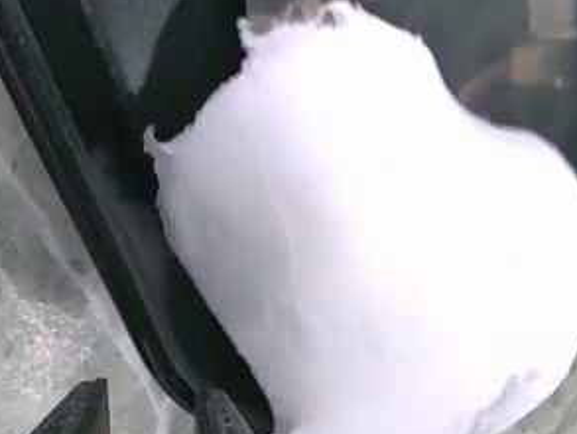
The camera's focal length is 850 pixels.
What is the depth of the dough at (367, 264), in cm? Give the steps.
Physical size ~ 7.4 cm
Edges: (194, 118), (536, 406)
Apparent size = sqrt((536 - 194)**2 + (406 - 118)**2) = 447 px
Distance = focal length * physical size / apparent size = 850 * 7.4 / 447 = 14.1 cm
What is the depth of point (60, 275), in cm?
16.4
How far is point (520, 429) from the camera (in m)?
0.21
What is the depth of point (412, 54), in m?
0.13
